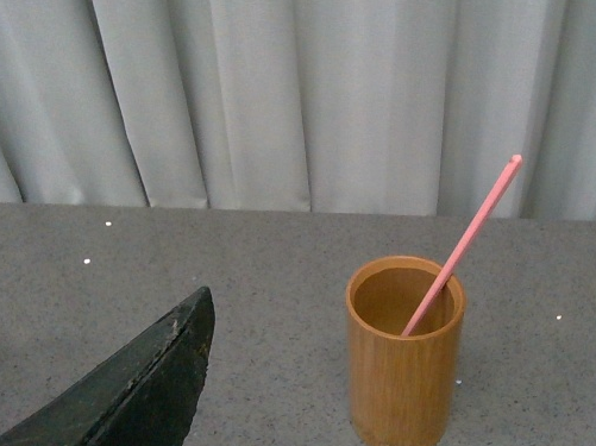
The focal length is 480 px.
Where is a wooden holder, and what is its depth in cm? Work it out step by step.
Position in the image: (400, 375)
Edges: (350, 356), (456, 356)
Size in the image = 456 - 350 = 106 px
Real size ≈ 7.0 cm
Distance = focal length * real size / size in the image = 480 * 7.0 / 106 = 31.7 cm
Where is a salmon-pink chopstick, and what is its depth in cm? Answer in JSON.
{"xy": [516, 161], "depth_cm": 30.6}
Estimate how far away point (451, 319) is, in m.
0.315
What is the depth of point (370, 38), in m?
0.515
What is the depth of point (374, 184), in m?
0.611
